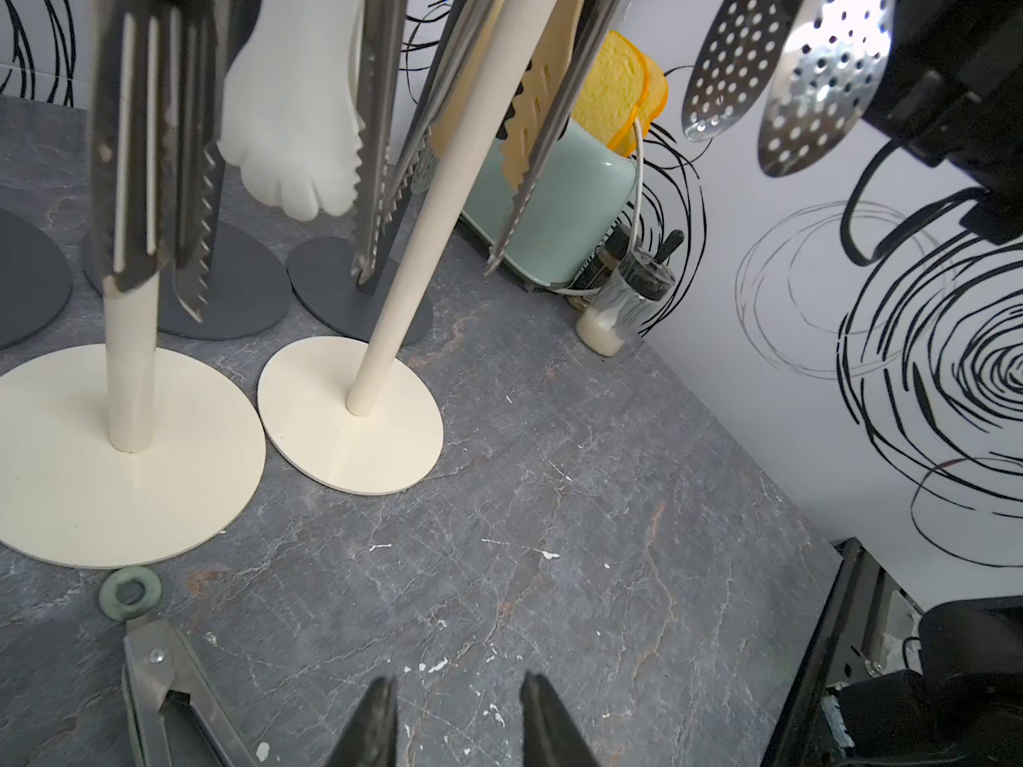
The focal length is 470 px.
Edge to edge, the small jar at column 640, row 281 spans 6.2 centimetres.
